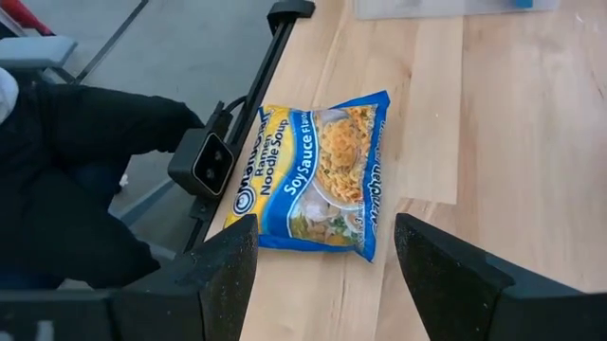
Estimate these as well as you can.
* **the blue-and-yellow soy sauce packet at pixel (321, 178) fingertip range:** 11.8 cm
